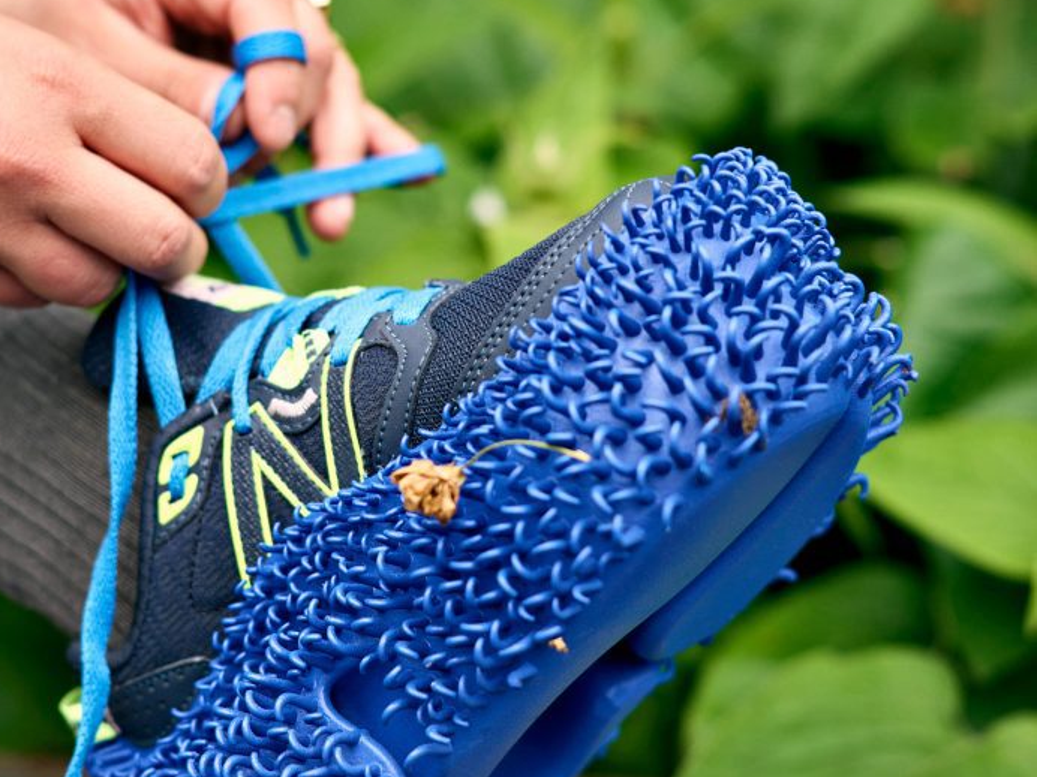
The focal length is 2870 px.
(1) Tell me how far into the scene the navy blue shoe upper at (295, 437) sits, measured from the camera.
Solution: 0.780m
